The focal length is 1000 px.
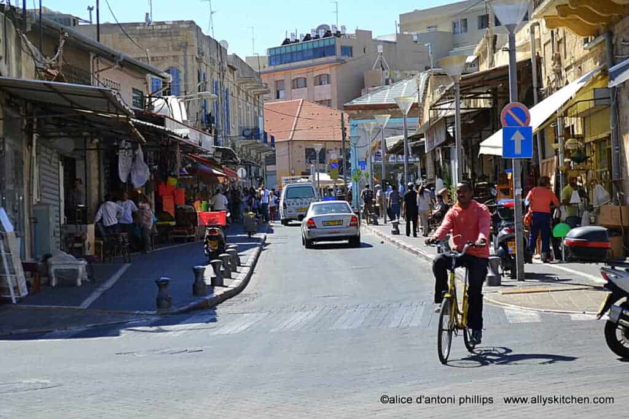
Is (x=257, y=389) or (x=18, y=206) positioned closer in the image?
(x=257, y=389)

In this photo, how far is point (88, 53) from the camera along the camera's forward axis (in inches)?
1165

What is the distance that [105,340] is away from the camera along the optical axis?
1262cm

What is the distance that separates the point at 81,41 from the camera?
27.8 meters

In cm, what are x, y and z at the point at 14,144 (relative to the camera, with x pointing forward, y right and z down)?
(1936, -582, -126)

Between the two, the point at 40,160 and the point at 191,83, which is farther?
the point at 191,83

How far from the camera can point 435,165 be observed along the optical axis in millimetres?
46000

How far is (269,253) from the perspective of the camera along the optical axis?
29.0 meters

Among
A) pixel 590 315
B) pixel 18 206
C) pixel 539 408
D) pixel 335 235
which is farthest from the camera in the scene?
pixel 335 235

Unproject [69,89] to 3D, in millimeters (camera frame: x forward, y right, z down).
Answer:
(16906, -4147, -2029)

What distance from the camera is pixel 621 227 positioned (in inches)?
731

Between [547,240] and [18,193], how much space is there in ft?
33.9

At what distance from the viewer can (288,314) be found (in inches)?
570

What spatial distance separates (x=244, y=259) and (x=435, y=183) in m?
18.4

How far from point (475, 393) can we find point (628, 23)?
12491 millimetres

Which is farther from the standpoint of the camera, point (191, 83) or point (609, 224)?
point (191, 83)

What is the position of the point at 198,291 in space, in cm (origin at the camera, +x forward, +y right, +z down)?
(1684, -196, 139)

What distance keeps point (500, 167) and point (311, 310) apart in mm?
17686

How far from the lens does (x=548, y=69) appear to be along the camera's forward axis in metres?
24.6

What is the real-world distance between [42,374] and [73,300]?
7.08 m

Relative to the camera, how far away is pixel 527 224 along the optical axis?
19.2 m

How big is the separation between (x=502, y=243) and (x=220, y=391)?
31.1 feet

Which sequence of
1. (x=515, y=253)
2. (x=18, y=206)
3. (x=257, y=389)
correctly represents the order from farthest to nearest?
(x=18, y=206)
(x=515, y=253)
(x=257, y=389)
